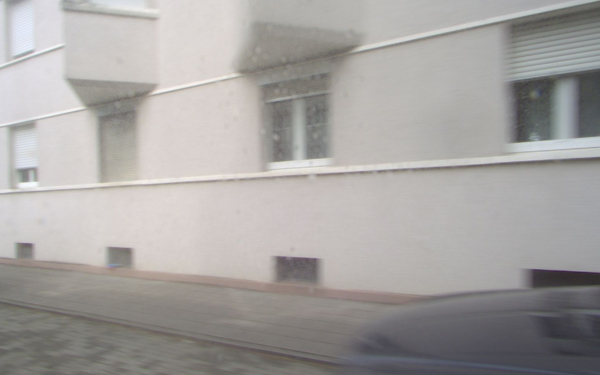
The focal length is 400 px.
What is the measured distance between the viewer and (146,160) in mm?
7568

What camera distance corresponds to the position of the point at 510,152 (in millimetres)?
5061

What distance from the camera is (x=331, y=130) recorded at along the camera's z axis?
19.3ft

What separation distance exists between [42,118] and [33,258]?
330cm

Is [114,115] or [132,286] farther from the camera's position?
[114,115]

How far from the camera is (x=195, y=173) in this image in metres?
7.00

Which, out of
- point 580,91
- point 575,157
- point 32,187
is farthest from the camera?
point 32,187

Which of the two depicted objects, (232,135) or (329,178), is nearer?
(329,178)

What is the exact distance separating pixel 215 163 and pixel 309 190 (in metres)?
1.84

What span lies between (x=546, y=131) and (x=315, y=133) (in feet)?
10.4

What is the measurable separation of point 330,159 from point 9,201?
8.43 metres

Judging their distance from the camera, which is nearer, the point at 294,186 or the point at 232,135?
the point at 294,186

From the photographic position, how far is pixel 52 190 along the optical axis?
885 cm

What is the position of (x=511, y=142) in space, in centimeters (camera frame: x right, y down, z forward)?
(257, -52, 507)

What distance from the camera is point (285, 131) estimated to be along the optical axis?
811 cm

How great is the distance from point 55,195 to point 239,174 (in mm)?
5106

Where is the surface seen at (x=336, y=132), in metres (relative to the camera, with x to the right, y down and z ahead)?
(0.51, -0.75, 5.84)

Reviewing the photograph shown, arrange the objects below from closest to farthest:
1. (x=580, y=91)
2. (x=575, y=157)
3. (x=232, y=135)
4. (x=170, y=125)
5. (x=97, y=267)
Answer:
(x=575, y=157) → (x=580, y=91) → (x=232, y=135) → (x=170, y=125) → (x=97, y=267)

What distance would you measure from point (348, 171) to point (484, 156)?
1.71 m

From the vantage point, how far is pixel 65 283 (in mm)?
7209

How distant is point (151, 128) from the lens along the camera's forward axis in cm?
752

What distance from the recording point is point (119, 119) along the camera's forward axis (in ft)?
26.6

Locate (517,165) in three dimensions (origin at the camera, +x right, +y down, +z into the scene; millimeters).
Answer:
(2540, -243, 4859)
